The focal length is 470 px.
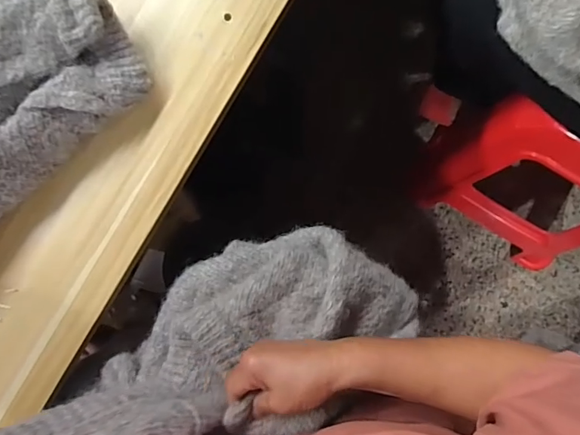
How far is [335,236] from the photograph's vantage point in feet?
1.465

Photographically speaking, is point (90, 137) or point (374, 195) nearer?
point (90, 137)

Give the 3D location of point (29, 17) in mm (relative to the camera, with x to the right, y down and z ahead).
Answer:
(-197, -150, 398)

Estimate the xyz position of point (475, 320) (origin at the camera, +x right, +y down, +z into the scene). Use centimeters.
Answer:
(45.1, 25.1, 108.8)

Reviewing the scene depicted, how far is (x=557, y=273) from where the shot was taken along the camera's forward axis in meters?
1.097

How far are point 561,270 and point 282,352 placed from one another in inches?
39.20

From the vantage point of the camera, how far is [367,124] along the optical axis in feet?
3.735

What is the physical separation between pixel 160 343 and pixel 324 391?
0.170 metres

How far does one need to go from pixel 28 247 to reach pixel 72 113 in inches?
4.93

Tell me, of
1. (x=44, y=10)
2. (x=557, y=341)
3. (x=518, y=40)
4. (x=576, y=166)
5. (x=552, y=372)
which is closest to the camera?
(x=552, y=372)

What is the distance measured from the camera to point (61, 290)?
1.404 ft

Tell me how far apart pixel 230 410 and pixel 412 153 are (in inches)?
34.58

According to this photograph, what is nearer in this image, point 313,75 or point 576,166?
point 576,166

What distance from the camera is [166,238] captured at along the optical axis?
2.833ft

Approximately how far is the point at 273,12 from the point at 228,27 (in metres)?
0.044

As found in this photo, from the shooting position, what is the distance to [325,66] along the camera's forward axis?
1.097 m

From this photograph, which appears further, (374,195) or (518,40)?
(374,195)

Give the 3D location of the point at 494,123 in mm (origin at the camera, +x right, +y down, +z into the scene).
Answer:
(331, -147, 759)

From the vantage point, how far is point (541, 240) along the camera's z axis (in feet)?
3.179

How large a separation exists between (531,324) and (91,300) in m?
1.023

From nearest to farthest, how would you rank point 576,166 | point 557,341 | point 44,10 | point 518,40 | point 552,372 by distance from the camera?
point 552,372, point 44,10, point 518,40, point 576,166, point 557,341

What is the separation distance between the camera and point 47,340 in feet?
1.389

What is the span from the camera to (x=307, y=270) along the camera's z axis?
424mm
